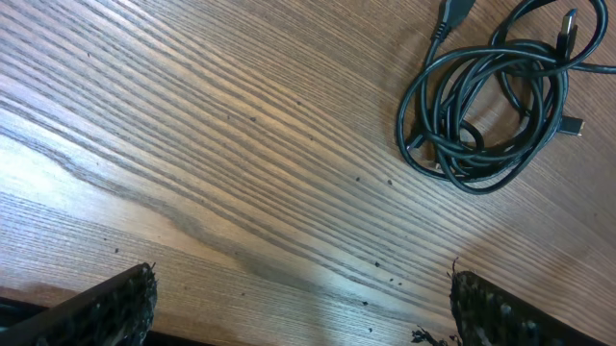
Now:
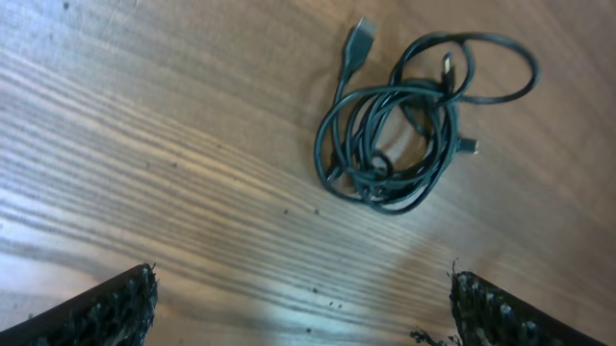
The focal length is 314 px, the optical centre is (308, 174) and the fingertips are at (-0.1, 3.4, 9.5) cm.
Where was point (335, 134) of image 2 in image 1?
[422, 99]
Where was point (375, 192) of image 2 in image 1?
[457, 167]
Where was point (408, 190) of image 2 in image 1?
[492, 169]
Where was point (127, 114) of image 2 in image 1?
[213, 62]
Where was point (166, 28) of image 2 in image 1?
out of view
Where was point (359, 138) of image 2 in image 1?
[448, 106]
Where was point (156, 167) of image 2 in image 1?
[236, 119]
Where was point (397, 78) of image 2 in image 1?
[499, 39]
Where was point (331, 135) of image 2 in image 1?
[417, 100]
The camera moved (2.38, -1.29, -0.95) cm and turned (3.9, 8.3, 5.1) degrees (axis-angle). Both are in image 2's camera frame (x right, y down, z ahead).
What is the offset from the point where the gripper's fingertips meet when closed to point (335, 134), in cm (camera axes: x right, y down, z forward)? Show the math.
Same point in image 1: (422, 99)
Lens distortion: small
Without the rotation = (422, 99) rotated by (-3.9, -8.3, -5.1) degrees = (366, 116)
Disparity in x = 366 - 335 = 31 px
Pixels from centre = 366 - 308 = 58 px
Depth = (focal length * move right - pixels from centre * move ahead) / disparity = (314 * 2.38 - 58 * (-0.95)) / 31 = (747.32 - (-55.1)) / 31 = 802.42 / 31 = 25.9 cm
Right of the camera = (x - centre x) * depth / focal length = (335 - 308) * 25.9 / 314 = 2.2 cm
Down from the camera = (y - centre y) * depth / focal length = (134 - 174) * 25.9 / 314 = -3.3 cm
Offset = (right, down, depth) - fingertips = (2.2, -3.3, 25.9) - (-0.1, 3.4, 9.5) = (2.3, -6.7, 16.4) cm
Between the fingers? no
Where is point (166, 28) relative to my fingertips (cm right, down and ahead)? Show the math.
Same point in image 1: out of view, so can't triangulate
Depth: about 20.6 cm
Right of the camera = (x - centre x) * depth / focal length = (166 - 308) * 20.6 / 314 = -9.3 cm
Down from the camera = (y - centre y) * depth / focal length = (28 - 174) * 20.6 / 314 = -9.6 cm
Offset = (right, down, depth) - fingertips = (-9.3, -9.6, 20.6) - (-0.1, 3.4, 9.5) = (-9.2, -13.0, 11.1) cm
Between the fingers? no
